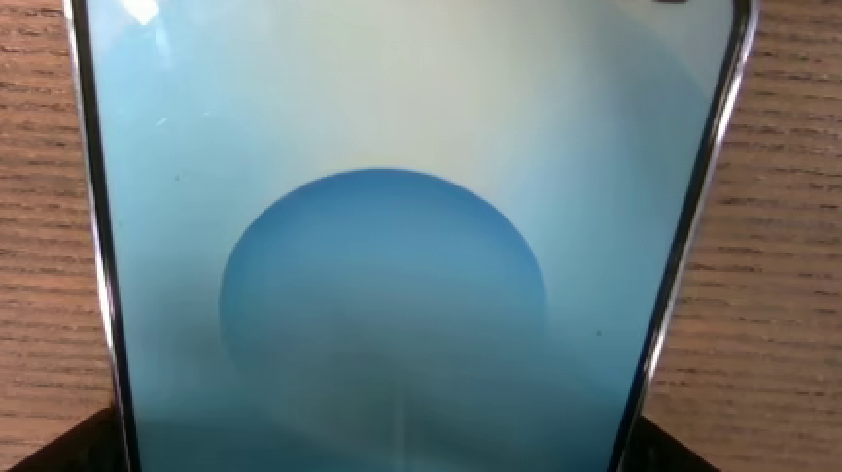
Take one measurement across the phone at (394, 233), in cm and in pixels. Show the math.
Real size ≈ 7.0 cm
Opposite edges: (96, 233), (691, 233)
Size in pixels = 691 - 96 = 595 px
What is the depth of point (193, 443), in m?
0.08
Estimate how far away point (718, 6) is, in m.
0.06
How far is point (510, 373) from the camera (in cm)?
8.0
